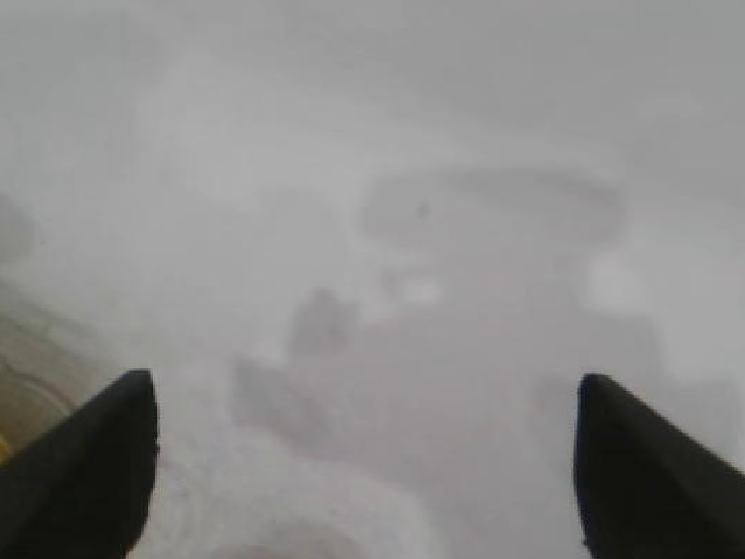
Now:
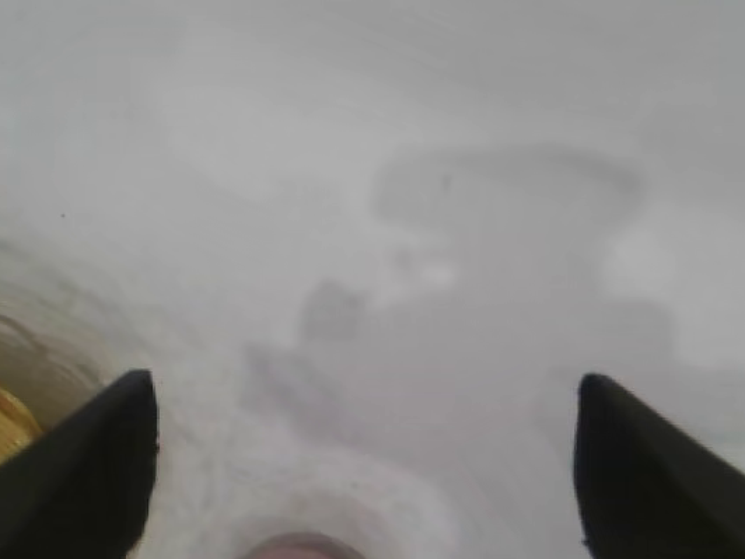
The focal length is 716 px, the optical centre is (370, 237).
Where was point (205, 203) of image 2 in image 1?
[184, 229]
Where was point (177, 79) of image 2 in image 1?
[157, 106]
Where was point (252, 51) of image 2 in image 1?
[232, 79]
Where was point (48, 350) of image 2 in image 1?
[24, 377]
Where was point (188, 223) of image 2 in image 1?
[167, 249]
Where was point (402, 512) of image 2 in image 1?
[380, 538]
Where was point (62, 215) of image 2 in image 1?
[40, 240]
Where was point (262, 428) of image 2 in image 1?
[240, 454]
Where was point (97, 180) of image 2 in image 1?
[76, 205]
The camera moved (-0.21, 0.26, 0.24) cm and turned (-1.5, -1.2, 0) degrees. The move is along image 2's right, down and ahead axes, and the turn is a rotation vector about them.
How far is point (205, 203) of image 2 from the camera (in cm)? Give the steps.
Same point in image 1: (184, 229)
Lens distortion: small
Corrected for the turn = (184, 229) rotated by (1.5, 1.2, 0) degrees = (200, 210)
Disparity in y = 210 - 203 = 7 px, too small to triangulate
Depth: about 24.9 cm
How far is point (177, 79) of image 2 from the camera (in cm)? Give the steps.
Same point in image 1: (157, 106)
Lens distortion: small
Corrected for the turn = (157, 106) rotated by (1.5, 1.2, 0) degrees = (172, 87)
Disparity in y = 87 - 79 = 8 px, too small to triangulate
Depth: about 25.3 cm
